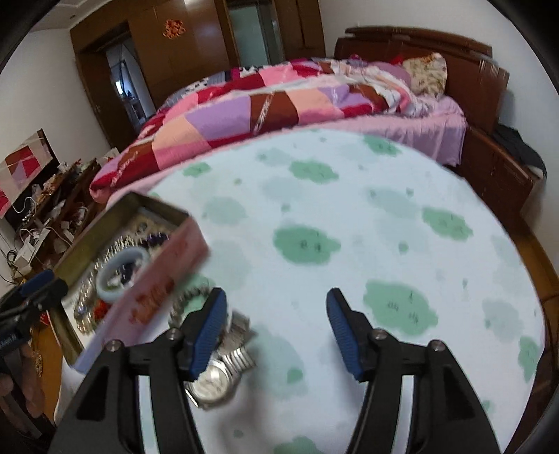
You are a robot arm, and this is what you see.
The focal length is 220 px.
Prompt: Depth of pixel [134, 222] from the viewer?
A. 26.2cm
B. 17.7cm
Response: A. 26.2cm

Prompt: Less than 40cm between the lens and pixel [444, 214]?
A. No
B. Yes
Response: B. Yes

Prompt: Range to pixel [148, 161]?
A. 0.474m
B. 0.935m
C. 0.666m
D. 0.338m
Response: C. 0.666m

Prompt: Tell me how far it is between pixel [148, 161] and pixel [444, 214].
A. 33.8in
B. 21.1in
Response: A. 33.8in

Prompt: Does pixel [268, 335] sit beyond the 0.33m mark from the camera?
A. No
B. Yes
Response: A. No

